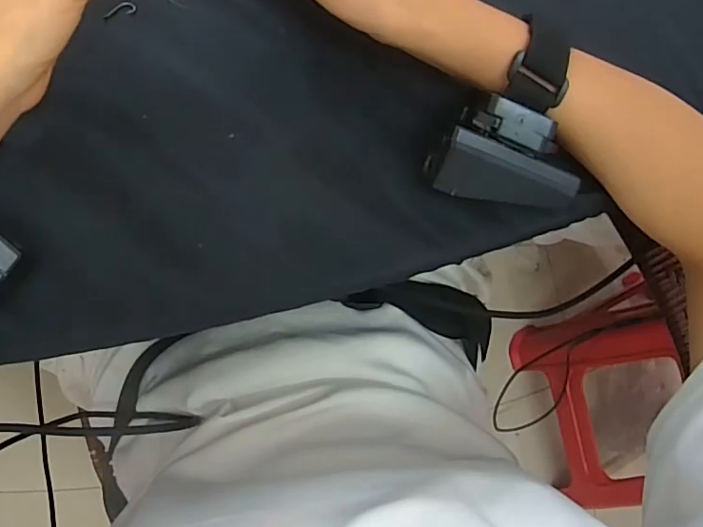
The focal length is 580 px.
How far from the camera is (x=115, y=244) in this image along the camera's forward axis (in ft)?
0.767

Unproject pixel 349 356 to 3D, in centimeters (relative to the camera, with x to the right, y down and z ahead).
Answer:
(0.0, 6.0, 38.0)

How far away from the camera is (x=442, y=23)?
9.11 inches

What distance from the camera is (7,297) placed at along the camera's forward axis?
0.220 metres

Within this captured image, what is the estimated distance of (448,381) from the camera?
0.402 m

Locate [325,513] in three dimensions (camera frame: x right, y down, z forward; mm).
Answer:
(-4, 110, 241)

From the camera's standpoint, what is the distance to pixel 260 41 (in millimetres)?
274

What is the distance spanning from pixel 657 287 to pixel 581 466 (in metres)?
0.666

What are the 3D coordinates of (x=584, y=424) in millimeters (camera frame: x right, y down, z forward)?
(413, 274, 913)

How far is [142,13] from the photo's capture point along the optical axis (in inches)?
10.56

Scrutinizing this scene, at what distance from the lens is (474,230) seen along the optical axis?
271 millimetres

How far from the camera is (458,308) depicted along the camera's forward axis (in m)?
0.449

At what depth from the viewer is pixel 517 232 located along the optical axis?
10.89 inches
